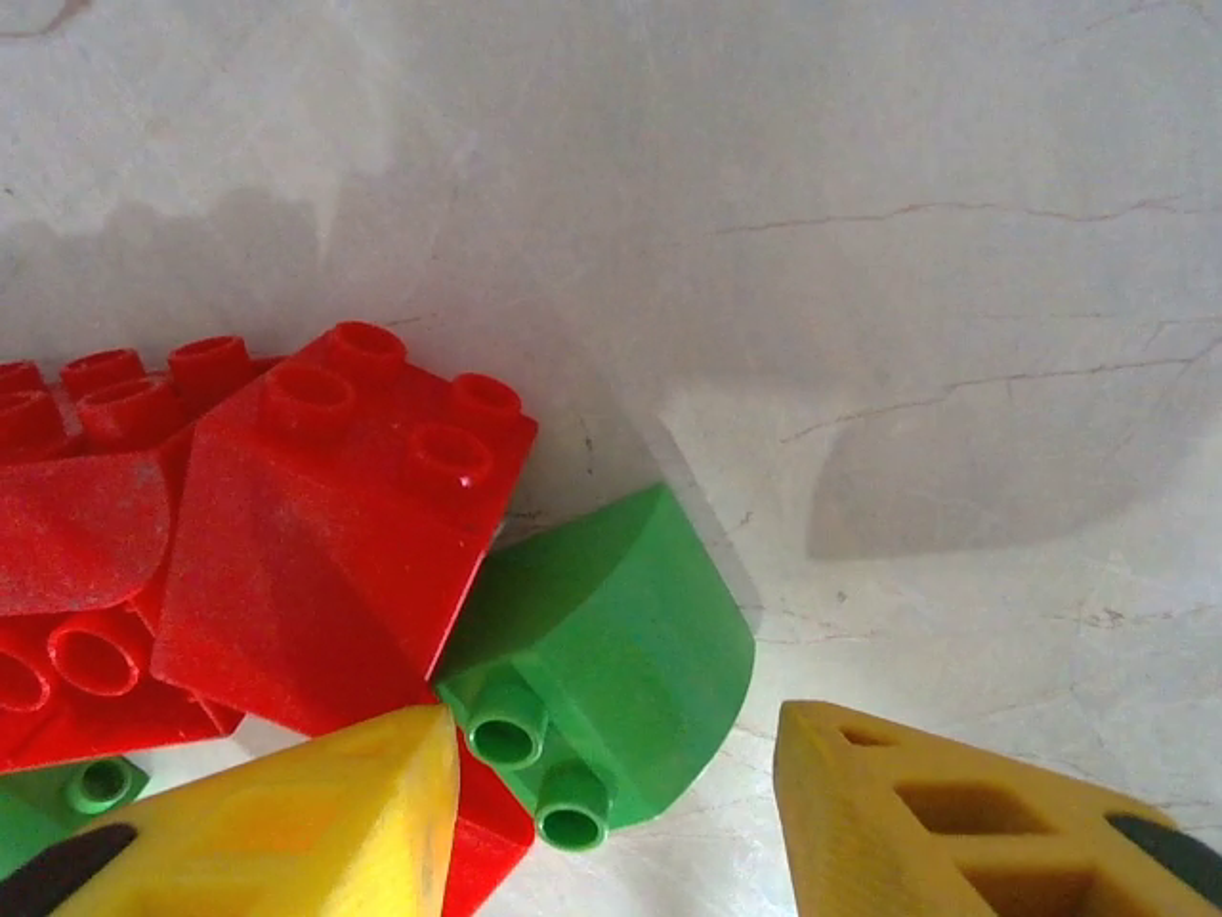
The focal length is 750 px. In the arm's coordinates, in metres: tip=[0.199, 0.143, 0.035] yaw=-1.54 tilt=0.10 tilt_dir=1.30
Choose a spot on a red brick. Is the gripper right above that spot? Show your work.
Red brick: at (346, 518)
Going straight down, the gripper lands at: (614, 744)
Gap right in the picture ≈ -0.026 m
Gap up in the picture ≈ 0.034 m
Picture right, in the arm's axes = (cos(yaw), sin(yaw)) = (cos(-1.54), sin(-1.54)) = (0.031, -1.000)
Picture up, in the arm's axes = (-sin(yaw), cos(yaw)) = (1.000, 0.031)
Move = gap right × picture right + gap up × picture up = -0.026 × (0.031, -1.000) + 0.034 × (1.000, 0.031) = (0.033, 0.027) m
Goal = tip + move = (0.199, 0.143) + (0.033, 0.027) = (0.232, 0.170) m
Length of the move = √(0.033² + 0.027²) = 0.043 m
Lined up (within 0.02 m)? 0.043 ≥ 0.02, so no
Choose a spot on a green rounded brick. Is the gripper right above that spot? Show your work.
Green rounded brick: at (621, 640)
Going straight down, the gripper lands at: (614, 744)
Gap right in the picture ≈ 0.001 m
Gap up in the picture ≈ 0.013 m
Picture right, in the arm's axes = (cos(yaw), sin(yaw)) = (cos(-1.54), sin(-1.54)) = (0.031, -1.000)
Picture up, in the arm's axes = (-sin(yaw), cos(yaw)) = (1.000, 0.031)
Move = gap right × picture right + gap up × picture up = 0.001 × (0.031, -1.000) + 0.013 × (1.000, 0.031) = (0.013, -0.001) m
Goal = tip + move = (0.199, 0.143) + (0.013, -0.001) = (0.212, 0.142) m
Length of the move = √(0.013² + (-0.001)²) = 0.013 m
Lined up (within 0.02 m)? 0.013 < 0.02, so yes
